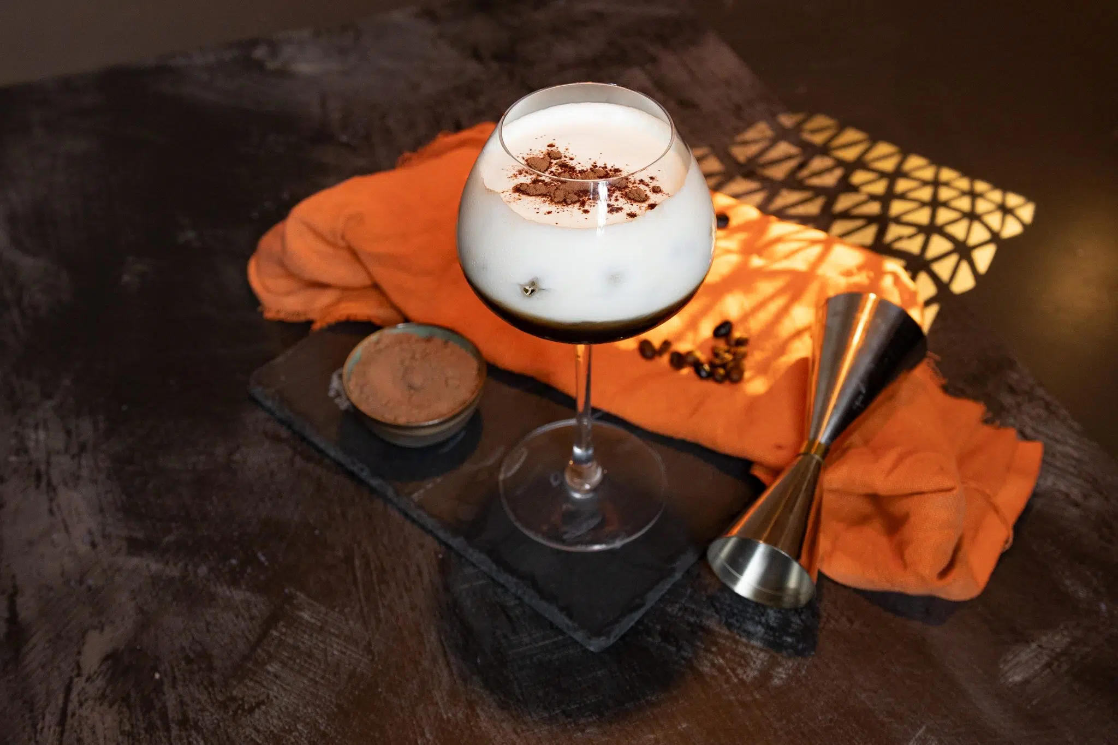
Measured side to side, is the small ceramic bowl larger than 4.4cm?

Yes

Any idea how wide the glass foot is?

7.4cm

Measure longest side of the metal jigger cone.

14.3cm

